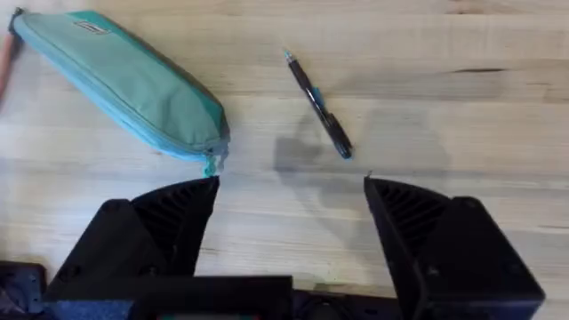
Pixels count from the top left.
Prompt: Say the depth of the dark pen at pixel [317, 105].
Options: 9.0 cm | 37.5 cm | 18.4 cm
Response: 37.5 cm

Prompt: Give me the range from the camera to the bag at pixel [116, 76].
Options: 101.3 cm | 31.7 cm | 46.7 cm | 68.8 cm
Response: 31.7 cm

Prompt: The surface at [353, 237] is how far from the camera?
Options: 73.3 cm | 133.6 cm | 40.2 cm | 243.7 cm
Response: 40.2 cm

Prompt: Find the depth of the surface at [180, 35].
Options: 74.5 cm | 38.9 cm | 20.3 cm
Response: 38.9 cm

Prompt: depth of the surface at [242, 189]
Options: 40.9 cm | 85.9 cm | 59.3 cm
Response: 40.9 cm

